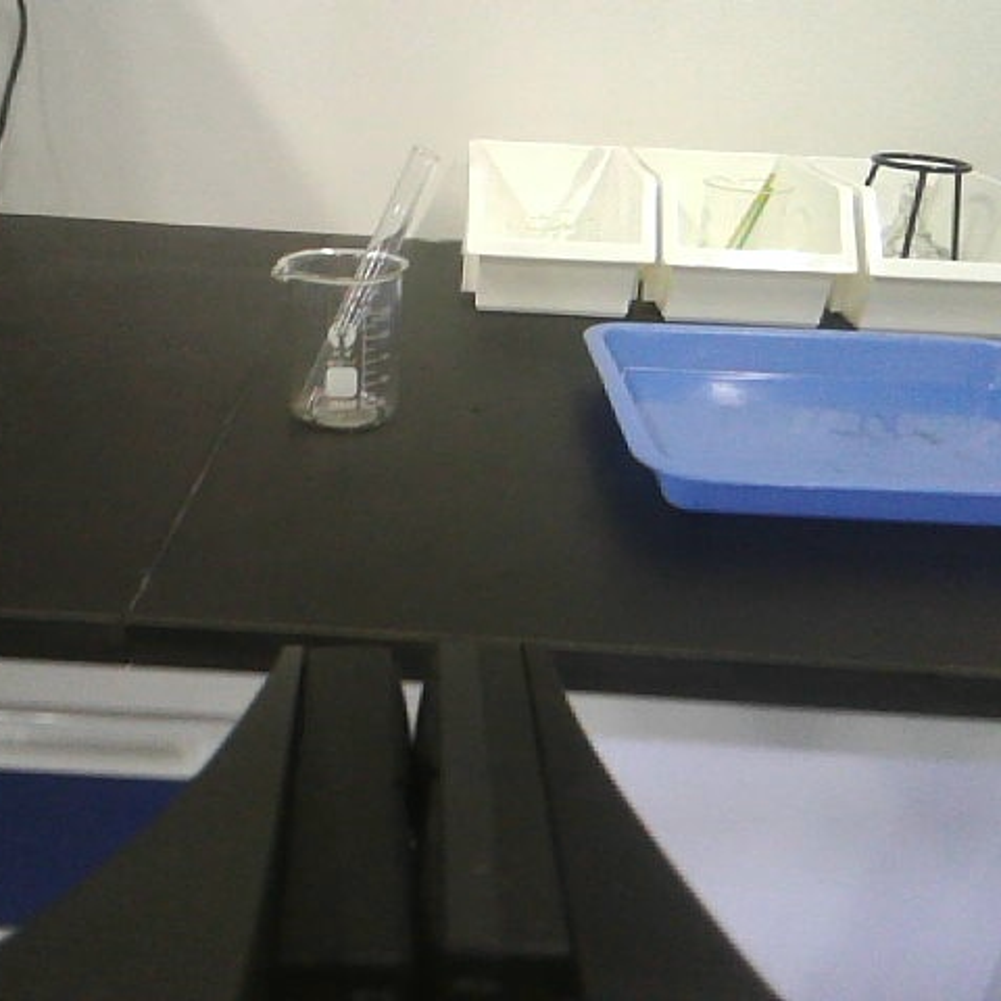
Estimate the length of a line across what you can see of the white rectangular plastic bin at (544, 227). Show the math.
Physical span ≈ 15.1 cm
Opposite edges: (467, 223), (654, 234)
Span in the image = √((654 - 467)² + (234 - 223)²) = 187 px
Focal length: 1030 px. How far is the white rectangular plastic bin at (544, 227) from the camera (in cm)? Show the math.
Distance = focal length · physical span / span in the image = 1030 · 15.1 / 187 = 83.2 cm
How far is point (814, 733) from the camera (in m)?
0.456
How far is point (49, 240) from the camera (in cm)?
102.4
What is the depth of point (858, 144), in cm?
104.7
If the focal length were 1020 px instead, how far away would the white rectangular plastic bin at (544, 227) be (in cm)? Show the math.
Distance = focal length · physical span / span in the image = 1020 · 15.1 / 187 = 82.4 cm
